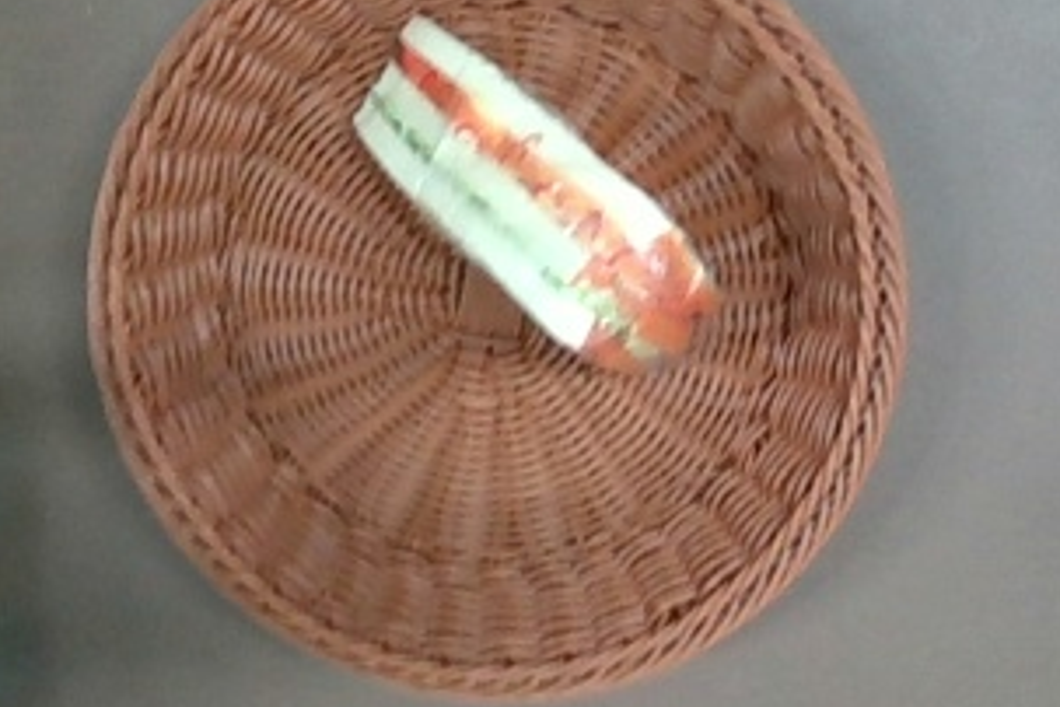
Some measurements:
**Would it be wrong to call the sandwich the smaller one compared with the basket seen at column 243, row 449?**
no

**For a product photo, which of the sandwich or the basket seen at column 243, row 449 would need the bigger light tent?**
the basket

